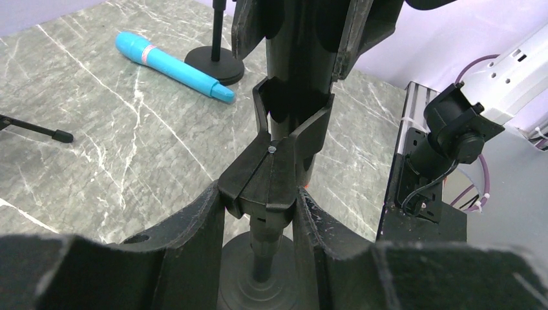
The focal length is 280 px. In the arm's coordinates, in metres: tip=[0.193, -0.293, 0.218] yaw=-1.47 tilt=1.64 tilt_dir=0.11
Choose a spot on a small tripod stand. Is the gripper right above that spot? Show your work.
Small tripod stand: at (61, 135)
Where the gripper would land: (261, 189)
Offset right in the picture ≈ -0.247 m
Offset up in the picture ≈ 0.179 m
Picture right, in the arm's axes = (cos(yaw), sin(yaw)) = (cos(-1.47), sin(-1.47)) = (0.101, -0.995)
Picture up, in the arm's axes = (-sin(yaw), cos(yaw)) = (0.995, 0.101)
Move = offset right × picture right + offset up × picture up = -0.247 × (0.101, -0.995) + 0.179 × (0.995, 0.101) = (0.153, 0.264) m
New position = tip + move = (0.193, -0.293) + (0.153, 0.264) = (0.346, -0.029) m
Length of the move = √(0.153² + 0.264²) = 0.305 m
Lined up (within 0.02 m)? 0.305 ≥ 0.02, so no
